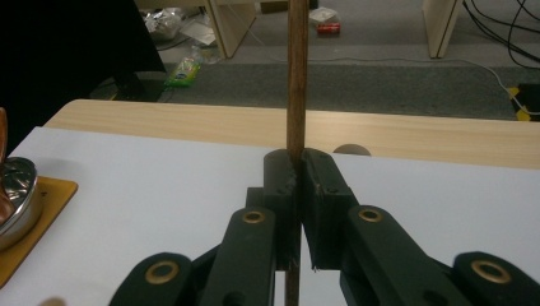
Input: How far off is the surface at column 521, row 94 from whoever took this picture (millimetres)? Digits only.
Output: 1204
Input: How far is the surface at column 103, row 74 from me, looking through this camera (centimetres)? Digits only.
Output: 150.7
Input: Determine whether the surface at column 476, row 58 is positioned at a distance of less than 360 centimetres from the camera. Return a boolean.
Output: true
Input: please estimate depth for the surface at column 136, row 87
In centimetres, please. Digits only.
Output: 161.5
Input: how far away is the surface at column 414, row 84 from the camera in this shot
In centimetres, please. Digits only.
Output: 137.6
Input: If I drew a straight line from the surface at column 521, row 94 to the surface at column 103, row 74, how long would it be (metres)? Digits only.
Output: 2.044
